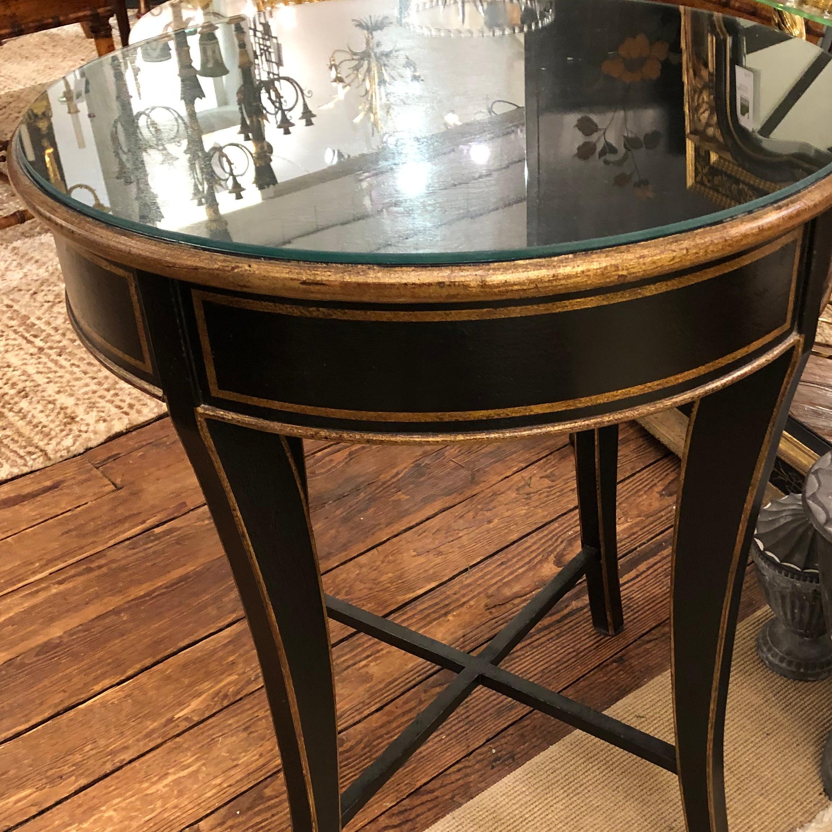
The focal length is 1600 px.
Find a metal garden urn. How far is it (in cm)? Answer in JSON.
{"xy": [791, 593], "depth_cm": 168.4}
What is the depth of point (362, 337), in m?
1.052
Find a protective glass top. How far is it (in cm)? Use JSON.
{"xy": [443, 128], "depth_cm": 121.5}
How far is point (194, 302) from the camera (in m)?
1.062
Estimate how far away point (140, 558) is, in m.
1.967
